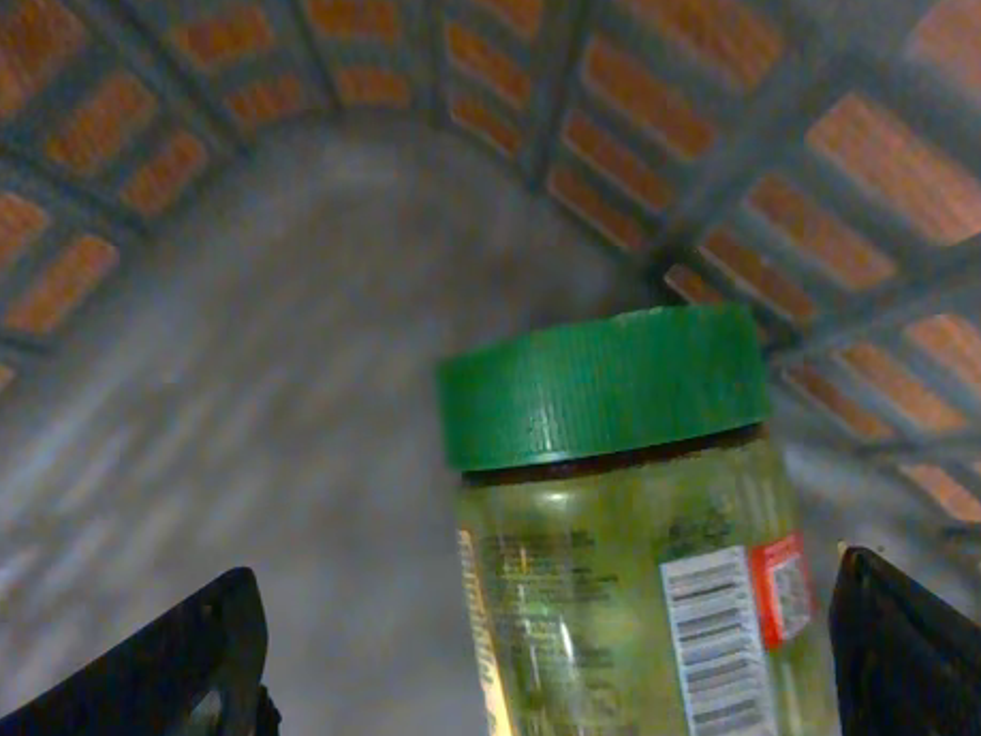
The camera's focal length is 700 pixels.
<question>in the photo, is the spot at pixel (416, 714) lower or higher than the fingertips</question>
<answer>Lower</answer>
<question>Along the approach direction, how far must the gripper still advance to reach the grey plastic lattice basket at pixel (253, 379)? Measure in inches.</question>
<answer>3.4 inches</answer>
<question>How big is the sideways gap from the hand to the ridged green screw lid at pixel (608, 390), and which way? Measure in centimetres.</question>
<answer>Right 1.3 centimetres</answer>
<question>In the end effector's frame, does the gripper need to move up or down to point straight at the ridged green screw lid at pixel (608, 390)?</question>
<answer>Up</answer>
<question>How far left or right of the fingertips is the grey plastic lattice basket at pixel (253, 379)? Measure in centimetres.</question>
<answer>Left 7.0 centimetres</answer>
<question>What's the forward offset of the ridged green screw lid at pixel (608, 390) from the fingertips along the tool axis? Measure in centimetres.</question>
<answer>2.4 centimetres</answer>
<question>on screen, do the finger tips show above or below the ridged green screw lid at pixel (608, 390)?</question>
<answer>Below</answer>
